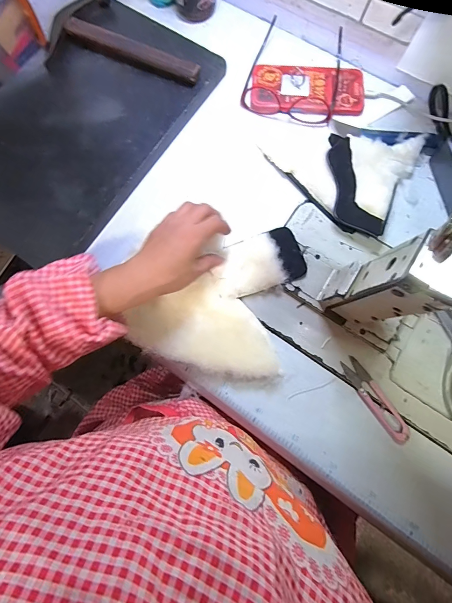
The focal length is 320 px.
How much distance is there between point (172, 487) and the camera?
0.658 feet

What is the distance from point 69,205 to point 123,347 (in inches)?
31.92

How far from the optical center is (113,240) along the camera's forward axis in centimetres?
41.8

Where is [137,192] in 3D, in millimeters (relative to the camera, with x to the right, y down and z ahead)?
(-127, -159, 424)

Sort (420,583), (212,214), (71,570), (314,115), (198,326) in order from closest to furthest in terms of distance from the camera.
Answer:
(71,570), (212,214), (198,326), (314,115), (420,583)

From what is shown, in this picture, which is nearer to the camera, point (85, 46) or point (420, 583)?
point (85, 46)

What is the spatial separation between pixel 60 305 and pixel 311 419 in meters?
0.302

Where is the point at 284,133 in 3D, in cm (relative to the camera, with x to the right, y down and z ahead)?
(8.3, -24.6, 43.1)

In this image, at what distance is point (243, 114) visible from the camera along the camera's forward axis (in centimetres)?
43.6

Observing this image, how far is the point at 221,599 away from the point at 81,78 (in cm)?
56.4

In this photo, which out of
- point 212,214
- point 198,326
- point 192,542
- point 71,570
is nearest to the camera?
point 71,570

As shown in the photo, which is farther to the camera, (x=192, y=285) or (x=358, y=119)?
(x=358, y=119)

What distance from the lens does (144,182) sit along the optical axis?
423 millimetres

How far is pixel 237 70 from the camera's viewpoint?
441mm

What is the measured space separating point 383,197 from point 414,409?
25.5 centimetres

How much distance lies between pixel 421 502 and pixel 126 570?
365mm

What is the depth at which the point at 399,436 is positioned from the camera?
0.389 metres

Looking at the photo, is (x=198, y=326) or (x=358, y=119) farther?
(x=358, y=119)

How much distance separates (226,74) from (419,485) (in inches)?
23.14

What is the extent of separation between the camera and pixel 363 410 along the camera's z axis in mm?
394

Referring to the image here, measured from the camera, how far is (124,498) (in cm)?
18.1

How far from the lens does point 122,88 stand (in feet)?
1.348

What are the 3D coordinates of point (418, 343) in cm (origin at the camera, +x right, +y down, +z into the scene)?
(23.2, 4.5, 40.9)
